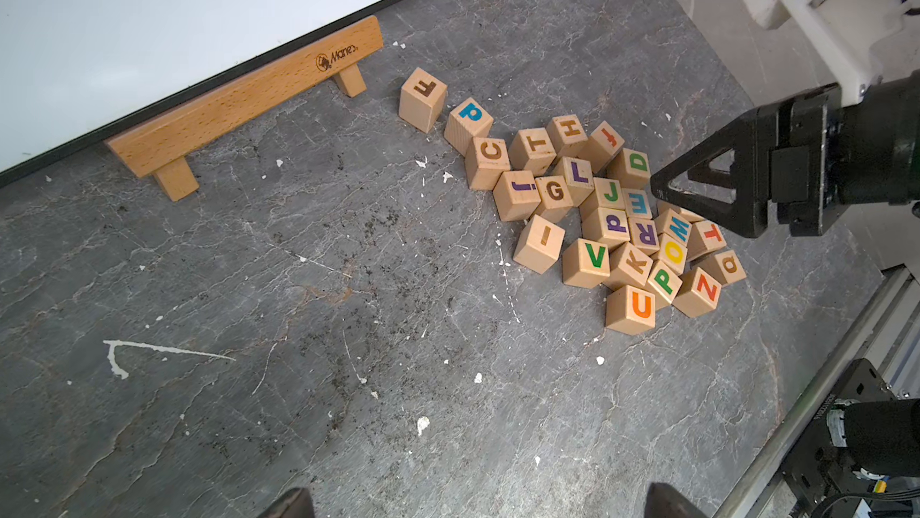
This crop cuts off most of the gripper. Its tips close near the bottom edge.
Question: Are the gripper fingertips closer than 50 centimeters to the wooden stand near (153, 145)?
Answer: Yes

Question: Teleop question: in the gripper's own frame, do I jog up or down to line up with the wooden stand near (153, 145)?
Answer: Up

